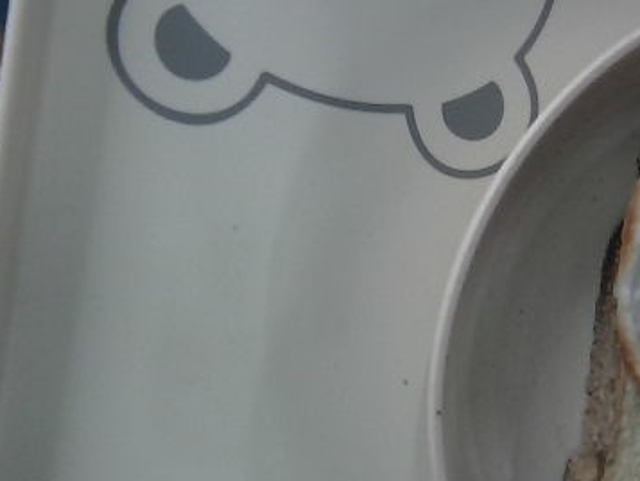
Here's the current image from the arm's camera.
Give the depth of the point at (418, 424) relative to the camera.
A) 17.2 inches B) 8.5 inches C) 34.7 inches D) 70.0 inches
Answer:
B
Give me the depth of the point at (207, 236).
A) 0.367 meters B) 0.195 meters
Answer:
B
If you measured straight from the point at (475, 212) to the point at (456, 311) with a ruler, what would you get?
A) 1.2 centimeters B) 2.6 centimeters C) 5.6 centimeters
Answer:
B
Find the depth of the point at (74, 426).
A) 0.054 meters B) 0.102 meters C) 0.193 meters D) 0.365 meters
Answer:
C
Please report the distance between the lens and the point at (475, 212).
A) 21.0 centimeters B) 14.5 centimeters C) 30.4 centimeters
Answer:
A
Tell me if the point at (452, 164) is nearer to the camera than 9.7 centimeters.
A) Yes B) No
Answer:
B
